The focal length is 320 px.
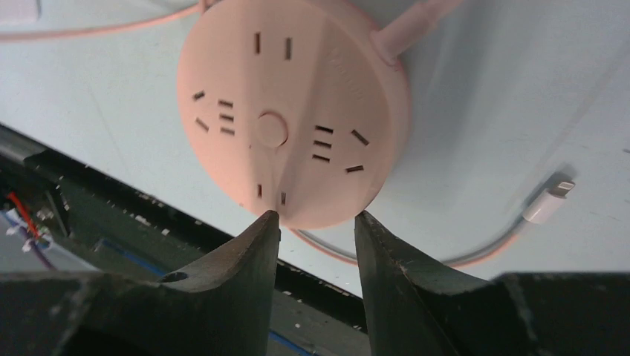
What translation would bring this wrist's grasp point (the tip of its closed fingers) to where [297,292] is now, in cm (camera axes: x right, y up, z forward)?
(-1.4, -6.4, 8.0)

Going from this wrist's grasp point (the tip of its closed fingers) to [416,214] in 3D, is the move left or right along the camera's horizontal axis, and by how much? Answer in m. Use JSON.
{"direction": "right", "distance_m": 0.049}

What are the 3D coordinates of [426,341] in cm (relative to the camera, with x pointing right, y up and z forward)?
(2.0, -3.1, 6.0)

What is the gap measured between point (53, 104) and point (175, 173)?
0.392 feet

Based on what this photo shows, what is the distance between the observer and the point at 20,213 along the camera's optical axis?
36.4 centimetres

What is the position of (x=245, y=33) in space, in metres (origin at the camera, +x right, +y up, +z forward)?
(-0.026, 0.053, 0.114)

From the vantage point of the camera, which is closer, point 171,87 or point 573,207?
point 573,207

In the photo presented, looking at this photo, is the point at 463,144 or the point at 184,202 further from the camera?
the point at 184,202

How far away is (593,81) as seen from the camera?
0.104 m

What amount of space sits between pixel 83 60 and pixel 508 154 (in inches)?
9.77

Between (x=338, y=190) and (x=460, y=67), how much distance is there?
66 mm

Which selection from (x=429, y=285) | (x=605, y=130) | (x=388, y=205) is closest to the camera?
(x=429, y=285)

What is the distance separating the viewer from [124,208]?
0.271 meters

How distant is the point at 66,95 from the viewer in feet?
0.752

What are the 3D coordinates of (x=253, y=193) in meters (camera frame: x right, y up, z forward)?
(-0.030, -0.007, 0.153)

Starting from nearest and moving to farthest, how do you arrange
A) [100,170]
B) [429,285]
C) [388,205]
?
[429,285]
[388,205]
[100,170]

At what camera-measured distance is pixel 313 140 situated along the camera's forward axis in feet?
0.409

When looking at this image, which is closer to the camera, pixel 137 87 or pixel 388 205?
pixel 388 205

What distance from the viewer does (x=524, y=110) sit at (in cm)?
11.6

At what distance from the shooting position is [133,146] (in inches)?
8.87

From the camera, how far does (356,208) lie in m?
0.132

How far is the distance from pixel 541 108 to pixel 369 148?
0.063 meters

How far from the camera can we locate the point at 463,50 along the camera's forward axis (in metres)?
0.115

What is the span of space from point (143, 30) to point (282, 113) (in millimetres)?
108

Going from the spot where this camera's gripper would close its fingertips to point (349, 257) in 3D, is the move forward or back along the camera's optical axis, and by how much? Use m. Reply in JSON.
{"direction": "forward", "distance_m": 0.040}

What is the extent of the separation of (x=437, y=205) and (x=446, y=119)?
0.043 meters

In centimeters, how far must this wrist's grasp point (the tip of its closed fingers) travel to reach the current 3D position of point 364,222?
3.1
